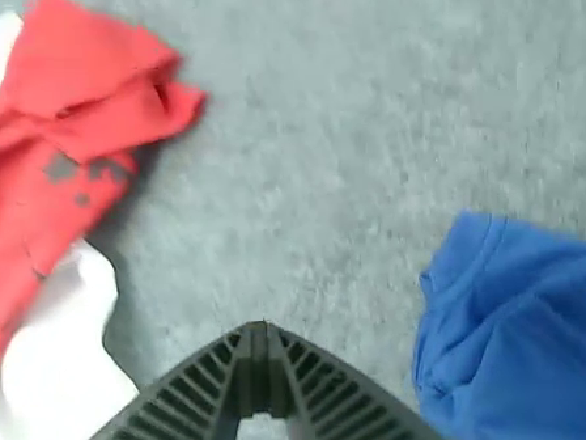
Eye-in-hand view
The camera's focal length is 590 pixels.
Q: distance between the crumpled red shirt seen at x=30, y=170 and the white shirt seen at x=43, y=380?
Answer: 126mm
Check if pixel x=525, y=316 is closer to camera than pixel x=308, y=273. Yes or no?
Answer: yes
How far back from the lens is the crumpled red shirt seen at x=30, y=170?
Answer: 362mm
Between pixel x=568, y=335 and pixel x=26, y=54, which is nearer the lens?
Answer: pixel x=568, y=335
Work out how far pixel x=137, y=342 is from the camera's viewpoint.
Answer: 347mm
